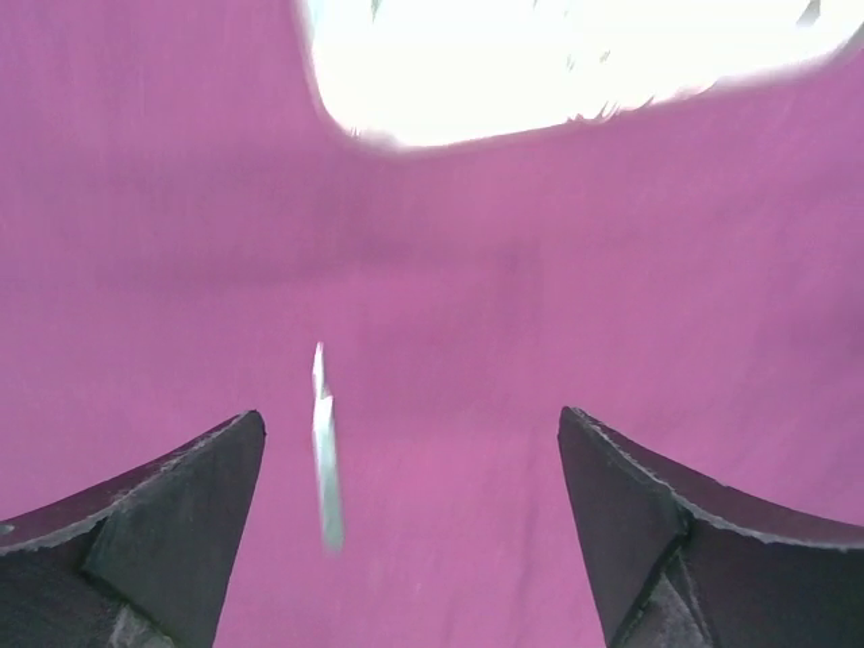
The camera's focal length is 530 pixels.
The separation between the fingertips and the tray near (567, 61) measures 17.1cm.
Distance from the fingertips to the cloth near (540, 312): 13.7cm.
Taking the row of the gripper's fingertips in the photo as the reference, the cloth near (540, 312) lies above it.
